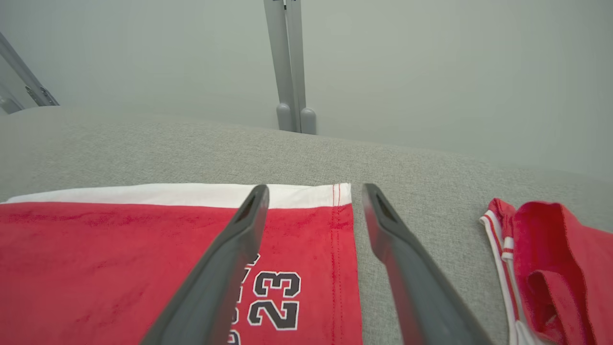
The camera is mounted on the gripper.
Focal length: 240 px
(1) In this photo, does the grey post at <286, 69> lie less than 120cm from the point the shot was taken from?
Solution: yep
(2) The point at <153, 24> vs the point at <292, 144>: how much deeper into the scene is the first? [cm]
Solution: 26.2cm more distance.
(3) Report the depth value at the garment at <312, 248>. [cm]
Solution: 18.8cm or so.
(4) Camera distance of the point at <133, 104>? [cm]
Solution: Its depth is about 79.5cm.
(5) Where along the depth axis is the point at <239, 322>, counting from the camera? [cm]
Solution: It's roughly 14.7cm from the lens.
(6) Camera distance of the point at <432, 178>? [cm]
Solution: That's 25.4cm.
(7) the depth at the point at <322, 293>? [cm]
Solution: 16.3cm.
(8) What's the distance to the point at <151, 300> from the camera position? [cm]
Solution: Looks like 15.4cm.
